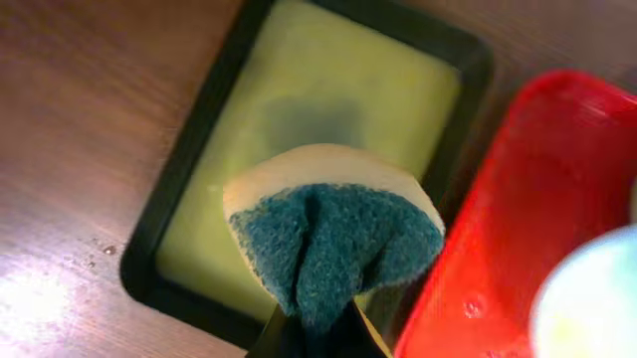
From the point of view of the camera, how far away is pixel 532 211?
26.8 centimetres

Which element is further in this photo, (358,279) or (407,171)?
(407,171)

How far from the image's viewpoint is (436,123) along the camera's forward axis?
269mm

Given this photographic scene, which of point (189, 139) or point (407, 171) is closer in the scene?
point (189, 139)

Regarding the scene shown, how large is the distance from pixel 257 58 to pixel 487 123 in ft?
0.658

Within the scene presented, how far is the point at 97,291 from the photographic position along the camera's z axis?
10.06 inches

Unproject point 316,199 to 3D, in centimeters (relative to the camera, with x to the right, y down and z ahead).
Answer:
(-0.1, 0.4, 7.0)

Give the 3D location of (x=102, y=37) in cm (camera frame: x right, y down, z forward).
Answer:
(-18.4, -12.0, 26.9)

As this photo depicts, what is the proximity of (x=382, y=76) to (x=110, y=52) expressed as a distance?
0.229 meters

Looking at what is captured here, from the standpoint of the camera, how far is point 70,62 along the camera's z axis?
26.7cm

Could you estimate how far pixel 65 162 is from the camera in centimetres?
26.0

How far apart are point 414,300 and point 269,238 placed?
0.228 metres

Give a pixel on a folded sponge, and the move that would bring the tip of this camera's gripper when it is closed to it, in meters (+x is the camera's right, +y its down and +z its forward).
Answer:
(333, 234), offset (0.004, -0.022, -0.027)

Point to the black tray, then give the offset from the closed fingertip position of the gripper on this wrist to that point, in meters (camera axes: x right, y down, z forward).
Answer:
[194, 149], offset (-0.096, -0.057, 0.153)

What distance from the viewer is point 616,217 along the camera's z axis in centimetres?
27.0

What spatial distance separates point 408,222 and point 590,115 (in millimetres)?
299

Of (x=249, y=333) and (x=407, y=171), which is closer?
(x=249, y=333)

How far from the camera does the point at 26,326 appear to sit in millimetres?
254

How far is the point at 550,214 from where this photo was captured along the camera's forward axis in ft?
0.880
